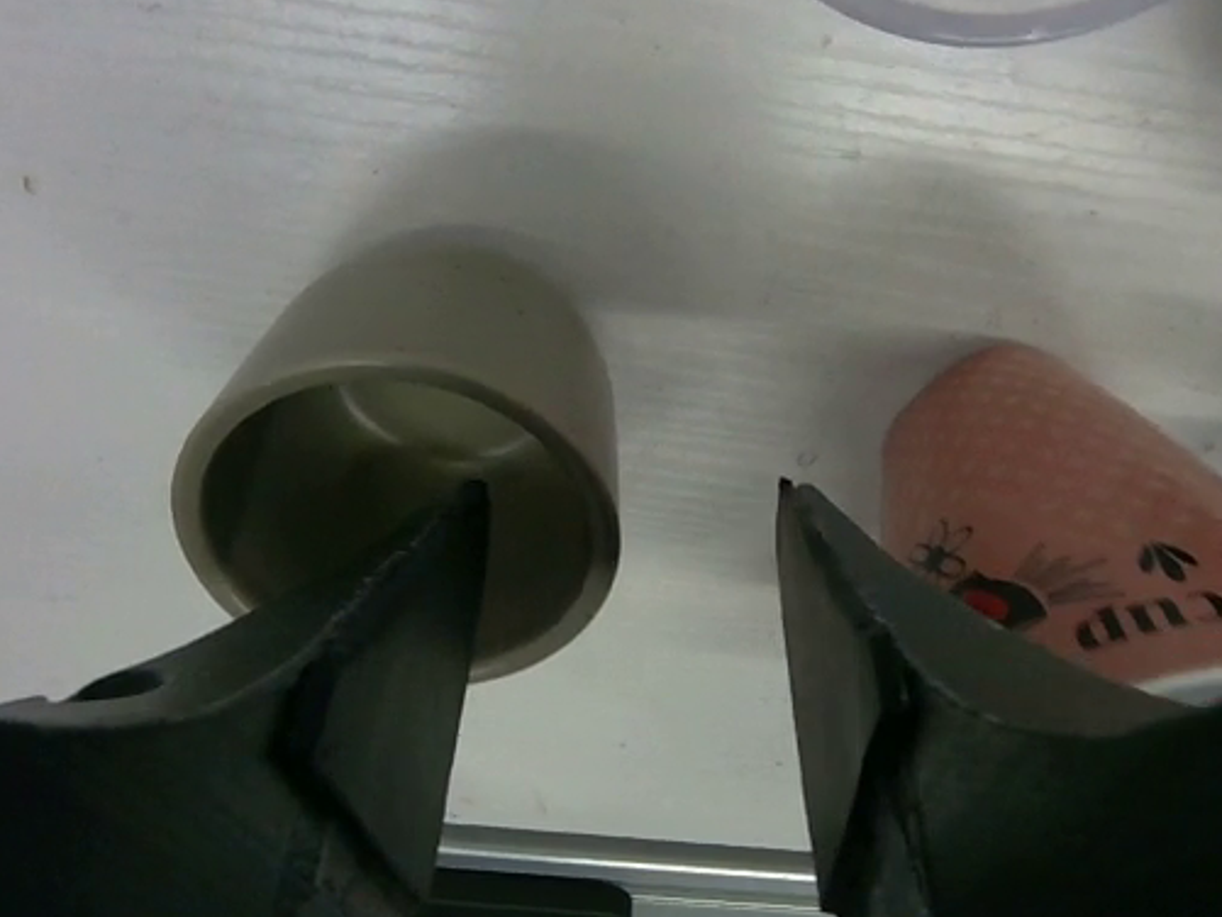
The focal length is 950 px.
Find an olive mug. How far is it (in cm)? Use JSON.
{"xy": [393, 447], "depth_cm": 18.5}
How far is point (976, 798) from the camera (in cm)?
6.5
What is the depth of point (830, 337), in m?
0.18
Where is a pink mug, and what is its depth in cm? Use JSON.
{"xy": [1079, 508], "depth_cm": 13.6}
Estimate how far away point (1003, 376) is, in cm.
17.3
